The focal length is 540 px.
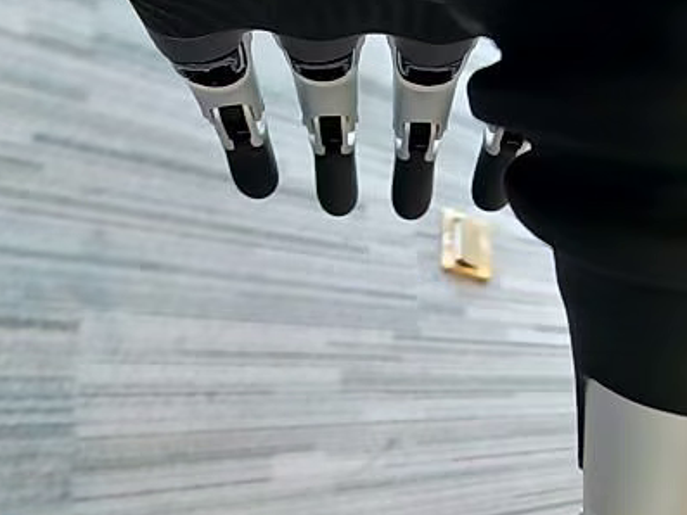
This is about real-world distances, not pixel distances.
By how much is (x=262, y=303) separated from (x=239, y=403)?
0.135 meters

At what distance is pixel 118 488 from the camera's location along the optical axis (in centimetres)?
58.3

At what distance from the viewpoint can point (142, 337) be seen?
2.097ft

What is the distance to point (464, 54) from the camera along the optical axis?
13.1 centimetres

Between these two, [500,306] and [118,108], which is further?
[500,306]

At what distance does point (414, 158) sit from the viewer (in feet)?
0.576

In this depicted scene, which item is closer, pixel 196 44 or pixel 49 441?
pixel 196 44

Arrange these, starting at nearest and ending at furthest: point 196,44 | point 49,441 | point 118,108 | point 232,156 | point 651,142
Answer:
1. point 651,142
2. point 196,44
3. point 232,156
4. point 49,441
5. point 118,108

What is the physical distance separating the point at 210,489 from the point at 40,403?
0.679 feet

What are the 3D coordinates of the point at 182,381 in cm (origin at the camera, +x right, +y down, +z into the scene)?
(-19.2, 14.9, 64.7)

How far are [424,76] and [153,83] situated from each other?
0.672 meters

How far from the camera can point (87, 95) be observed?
692 mm

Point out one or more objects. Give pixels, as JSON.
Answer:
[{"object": "small brass floor plate", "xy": [466, 244]}]

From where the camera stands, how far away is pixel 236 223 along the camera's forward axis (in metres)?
0.738

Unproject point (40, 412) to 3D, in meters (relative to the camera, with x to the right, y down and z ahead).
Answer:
(-0.315, 0.163, 0.570)

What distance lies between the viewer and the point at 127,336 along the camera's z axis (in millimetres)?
631

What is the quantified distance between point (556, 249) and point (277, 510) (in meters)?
0.690

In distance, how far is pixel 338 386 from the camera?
755 millimetres
